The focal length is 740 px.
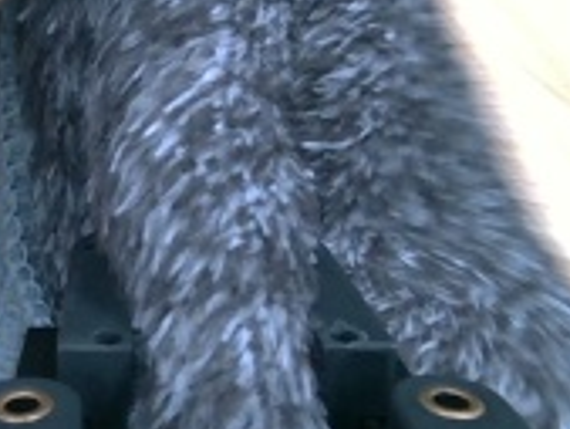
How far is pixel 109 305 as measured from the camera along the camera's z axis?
0.080 meters

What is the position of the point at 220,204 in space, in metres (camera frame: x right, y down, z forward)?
(-0.007, -0.001, 0.082)

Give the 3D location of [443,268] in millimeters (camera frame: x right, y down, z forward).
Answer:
(21, 7, 106)

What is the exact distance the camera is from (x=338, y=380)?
0.257 feet

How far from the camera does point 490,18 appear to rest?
34.4 centimetres

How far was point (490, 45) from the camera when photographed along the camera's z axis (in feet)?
1.096

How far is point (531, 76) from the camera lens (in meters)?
0.331

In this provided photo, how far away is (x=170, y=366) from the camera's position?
0.074 m

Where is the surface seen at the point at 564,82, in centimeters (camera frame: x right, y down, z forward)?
(11.3, -5.4, 33.5)

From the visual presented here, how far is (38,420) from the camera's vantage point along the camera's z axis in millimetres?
63

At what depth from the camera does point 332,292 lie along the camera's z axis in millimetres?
87

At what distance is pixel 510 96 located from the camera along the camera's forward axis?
0.319m
